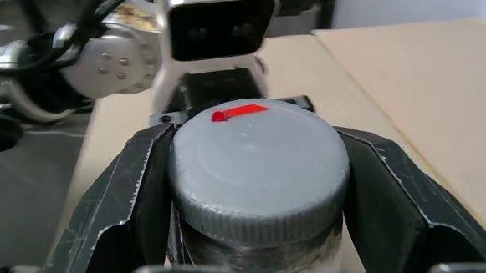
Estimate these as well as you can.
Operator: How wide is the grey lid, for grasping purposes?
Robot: approximately 1.7 inches
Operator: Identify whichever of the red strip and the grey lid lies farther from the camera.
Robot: the red strip
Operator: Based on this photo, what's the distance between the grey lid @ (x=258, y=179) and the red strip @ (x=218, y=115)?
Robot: approximately 1.1 inches
